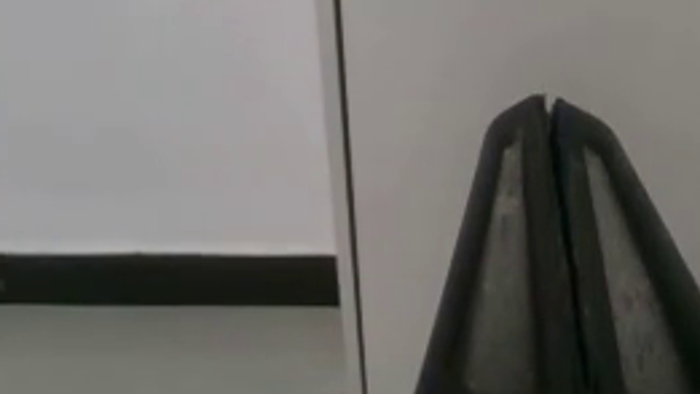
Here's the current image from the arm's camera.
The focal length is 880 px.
Tell me how far into the scene the spot at (71,199) sits, measured from the camera.
[A] 55.9 inches
[B] 10.9 inches
[C] 32.4 inches
[D] 18.8 inches
[C] 32.4 inches
Estimate the distance between the camera and the spot at (164,290).
[A] 61.3 inches
[B] 34.4 inches
[B] 34.4 inches
From the viewpoint of this shot, is the spot at (242,113) under 20 inches away?
[A] Yes
[B] No
[B] No
Camera distance of the spot at (355,277)?
[A] 9.2 inches
[B] 6.3 inches
[C] 13.5 inches
[D] 19.6 inches
[D] 19.6 inches
